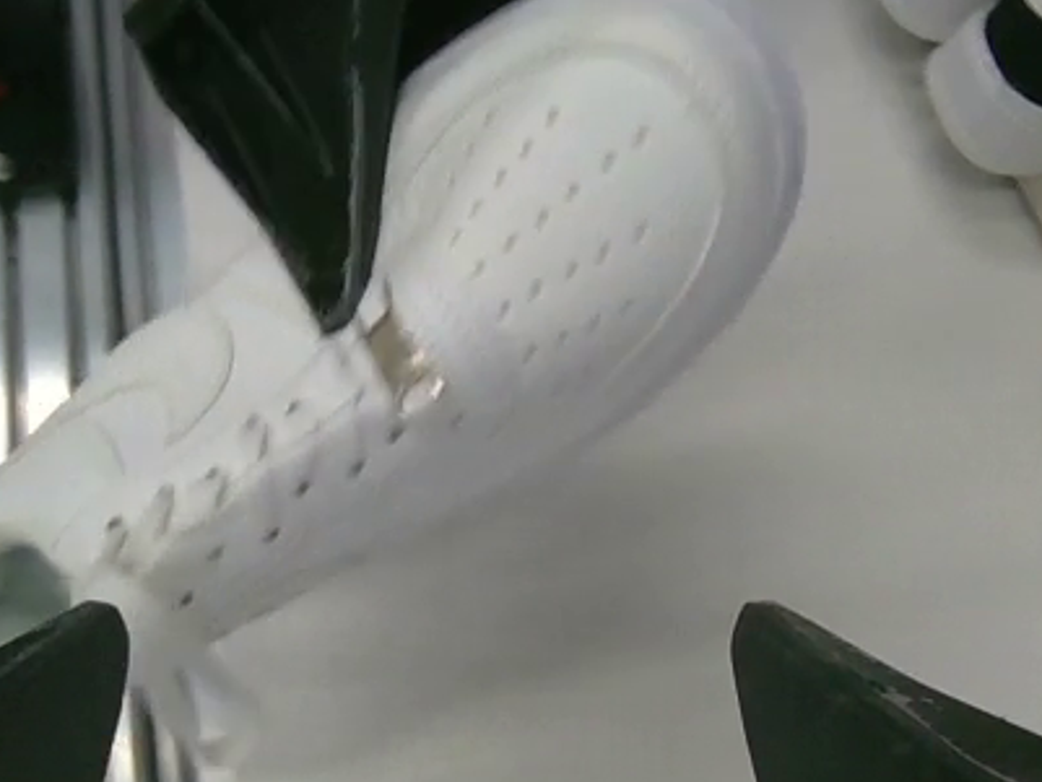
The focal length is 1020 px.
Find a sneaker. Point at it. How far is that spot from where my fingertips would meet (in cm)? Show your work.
Where the fingertips would meet: at (429, 632), depth ≈ 14.9 cm
Sneaker: at (596, 180), depth ≈ 20.0 cm
Ahead = object depth - fingertip depth = 20.0 - 14.9 = 5.1 cm
Right of the fingertips ≈ 3.2 cm
Down from the fingertips ≈ -8.2 cm
Straight-line distance = √(ahead² + right² + down²) = √(5.1² + 3.2² + (-8.2)²) = 10.2 cm
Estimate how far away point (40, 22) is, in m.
0.515
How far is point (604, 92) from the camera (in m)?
0.196
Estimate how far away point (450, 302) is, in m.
0.213
